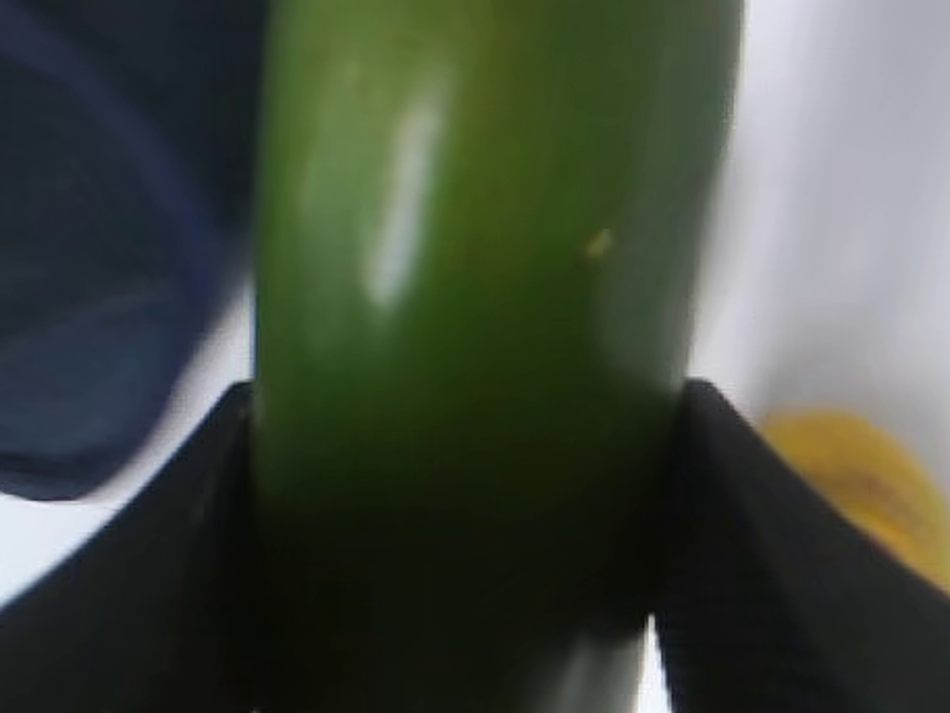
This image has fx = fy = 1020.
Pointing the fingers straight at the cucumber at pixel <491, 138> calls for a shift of 0.002 m right and 0.047 m up.
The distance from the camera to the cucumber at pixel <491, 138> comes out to 0.078 m.
